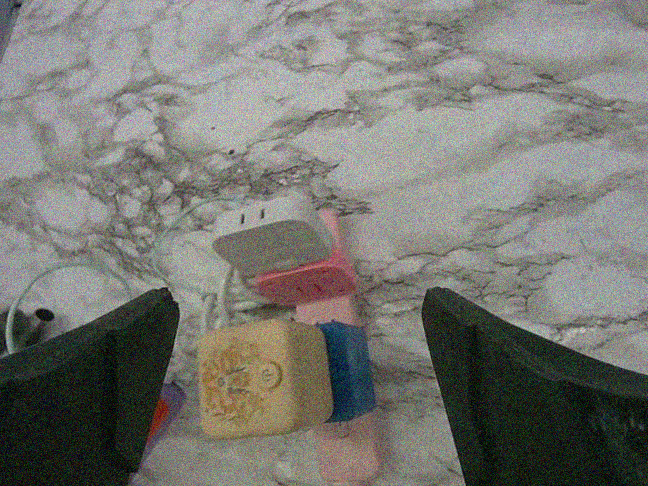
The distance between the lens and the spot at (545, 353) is 9 cm.
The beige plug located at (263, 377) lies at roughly 22 cm from the camera.
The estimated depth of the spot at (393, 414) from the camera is 33 cm.
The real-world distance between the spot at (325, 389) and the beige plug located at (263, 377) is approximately 5 cm.
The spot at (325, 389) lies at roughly 25 cm from the camera.
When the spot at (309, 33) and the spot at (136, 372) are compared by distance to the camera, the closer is the spot at (136, 372).
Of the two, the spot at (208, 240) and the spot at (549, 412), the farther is the spot at (208, 240).
